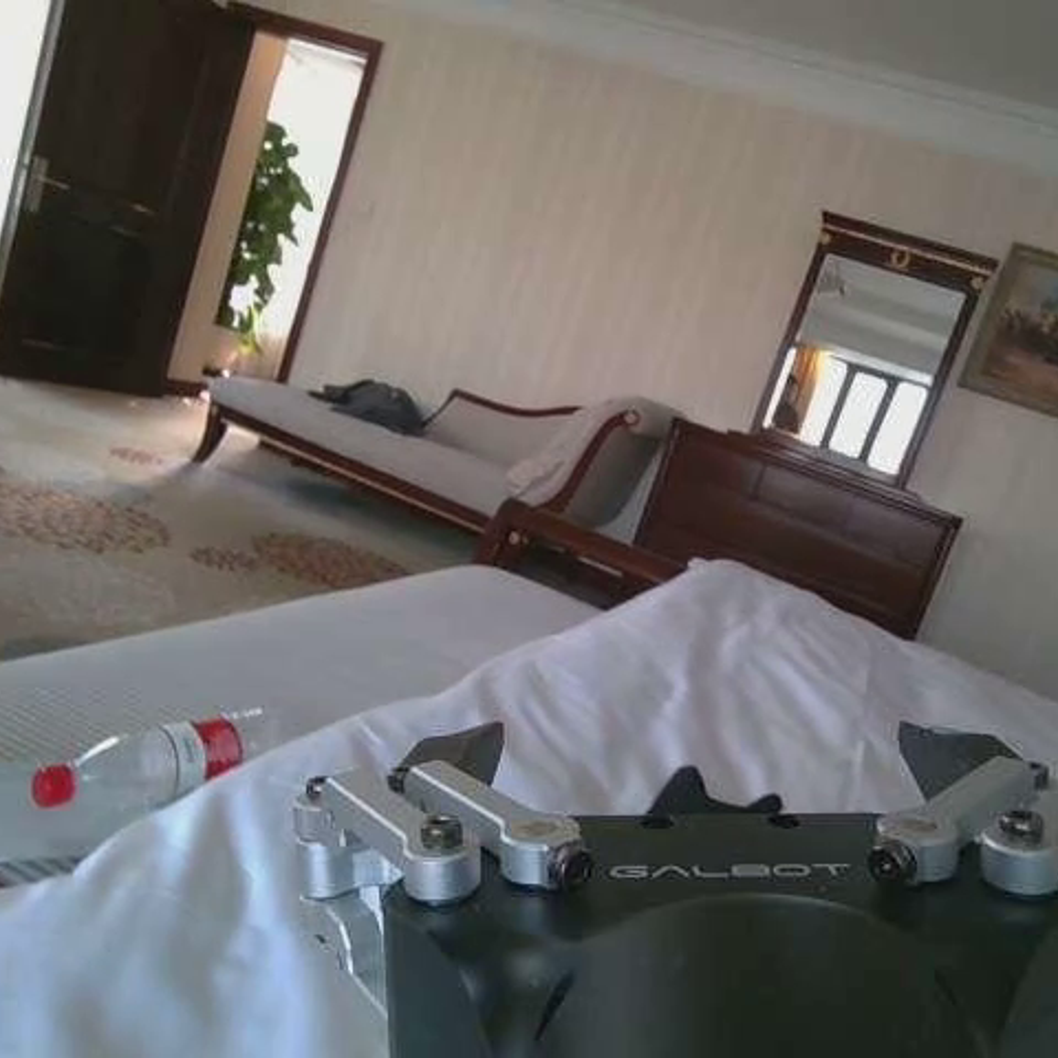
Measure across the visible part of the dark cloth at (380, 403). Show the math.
Actual size ≈ 48.0 cm
Edge pixels: (325, 385), (421, 417)
Size in the image = √((421 - 325)² + (417 - 385)²) = 101 px
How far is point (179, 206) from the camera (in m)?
4.264
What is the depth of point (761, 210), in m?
3.660
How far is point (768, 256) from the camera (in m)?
3.665
